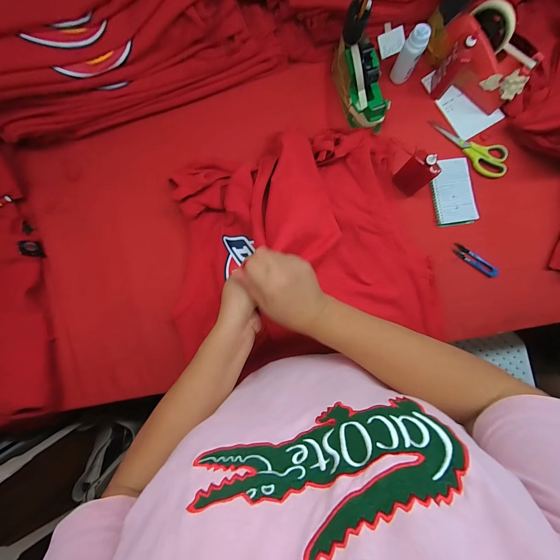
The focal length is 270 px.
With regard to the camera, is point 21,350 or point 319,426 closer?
point 319,426

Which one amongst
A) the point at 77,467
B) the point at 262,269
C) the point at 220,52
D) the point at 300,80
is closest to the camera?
the point at 262,269

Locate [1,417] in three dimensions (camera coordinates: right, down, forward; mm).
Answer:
(-529, 261, 515)

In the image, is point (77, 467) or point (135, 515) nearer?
point (135, 515)

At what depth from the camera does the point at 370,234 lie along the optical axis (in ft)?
1.738

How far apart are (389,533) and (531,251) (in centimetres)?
66.7

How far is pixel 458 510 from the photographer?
163mm

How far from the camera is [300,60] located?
57.6 centimetres

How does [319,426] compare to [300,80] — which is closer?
[319,426]

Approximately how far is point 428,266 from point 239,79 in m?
0.551

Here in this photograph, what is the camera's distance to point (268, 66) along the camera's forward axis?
1.890 ft

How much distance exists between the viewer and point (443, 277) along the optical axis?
52.6cm

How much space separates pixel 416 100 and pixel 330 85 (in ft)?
0.634

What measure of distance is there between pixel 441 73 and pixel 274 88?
0.346 meters

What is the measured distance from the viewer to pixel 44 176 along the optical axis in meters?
0.574

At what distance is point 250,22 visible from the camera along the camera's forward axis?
1.709 feet

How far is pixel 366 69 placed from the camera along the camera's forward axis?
509 mm

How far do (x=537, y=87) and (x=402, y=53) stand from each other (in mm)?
298

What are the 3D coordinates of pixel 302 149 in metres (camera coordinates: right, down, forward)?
(0.041, -0.240, 0.498)

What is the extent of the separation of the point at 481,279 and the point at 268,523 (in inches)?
23.96

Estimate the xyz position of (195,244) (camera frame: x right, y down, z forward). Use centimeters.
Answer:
(-16.9, -7.0, 53.9)

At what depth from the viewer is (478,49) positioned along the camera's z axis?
1.724ft

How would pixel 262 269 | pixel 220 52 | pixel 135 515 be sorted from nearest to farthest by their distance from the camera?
pixel 135 515 → pixel 262 269 → pixel 220 52
